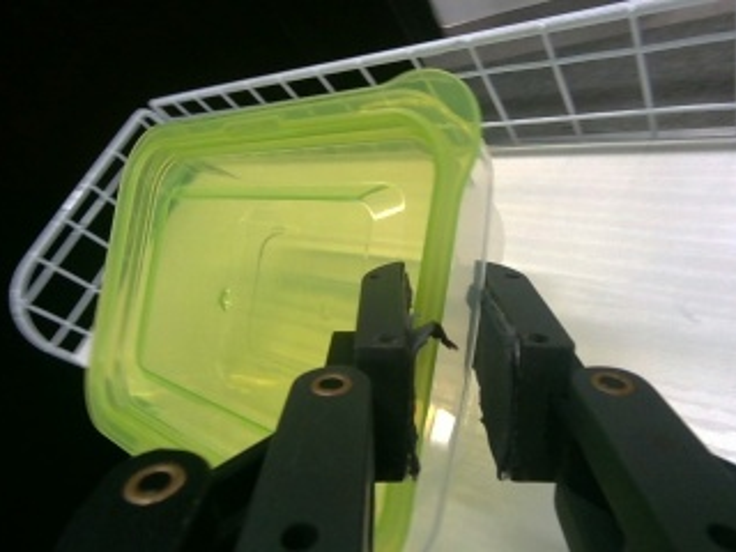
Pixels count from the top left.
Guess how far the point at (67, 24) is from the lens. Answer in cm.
102.3 cm

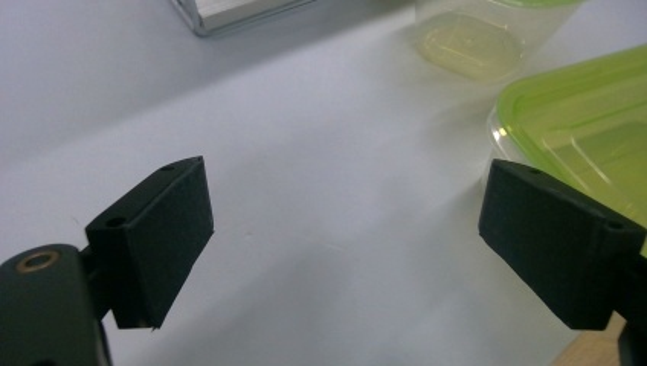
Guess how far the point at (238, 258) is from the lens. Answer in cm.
14.4 cm

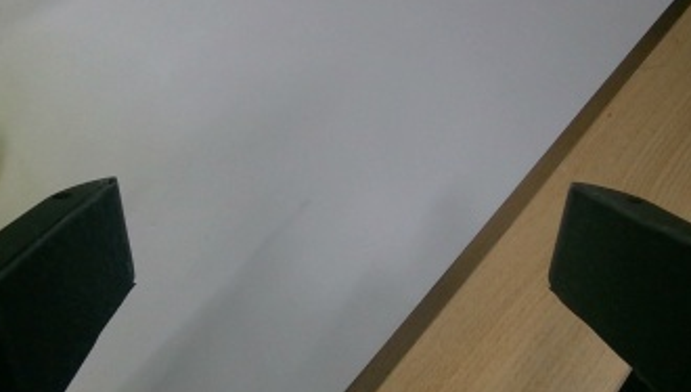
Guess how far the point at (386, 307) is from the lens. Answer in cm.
12.7 cm

